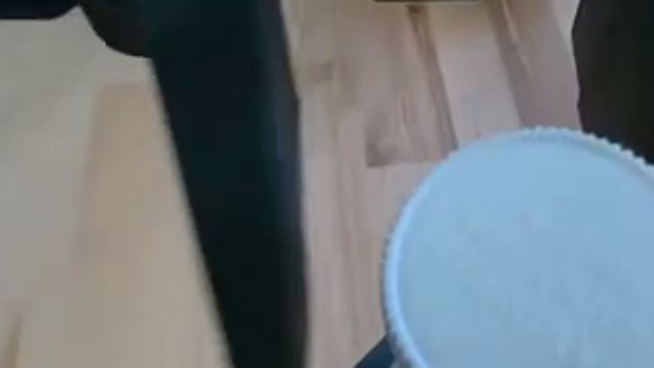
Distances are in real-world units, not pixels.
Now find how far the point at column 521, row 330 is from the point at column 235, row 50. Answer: 1.7 inches
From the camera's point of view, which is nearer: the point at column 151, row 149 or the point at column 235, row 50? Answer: The point at column 235, row 50
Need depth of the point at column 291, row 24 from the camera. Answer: 15.5 inches
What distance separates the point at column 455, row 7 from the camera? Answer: 15.3 inches
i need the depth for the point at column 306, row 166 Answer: 13.1 inches
